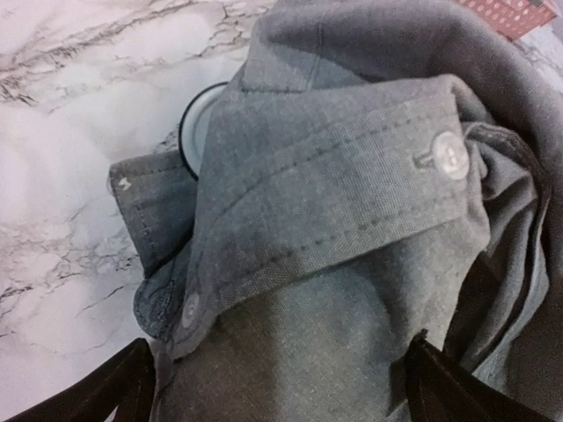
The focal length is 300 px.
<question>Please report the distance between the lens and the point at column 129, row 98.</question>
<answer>14.9 cm</answer>
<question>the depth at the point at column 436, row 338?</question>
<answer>8.4 cm</answer>
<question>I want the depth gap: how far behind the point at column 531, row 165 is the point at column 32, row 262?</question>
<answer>4.4 cm</answer>
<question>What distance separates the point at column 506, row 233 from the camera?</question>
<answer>8.7 cm</answer>
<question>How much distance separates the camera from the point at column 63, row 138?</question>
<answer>13.6 cm</answer>
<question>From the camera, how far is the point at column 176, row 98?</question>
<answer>15.5 cm</answer>
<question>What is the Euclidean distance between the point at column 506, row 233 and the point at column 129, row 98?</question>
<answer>19.2 cm</answer>
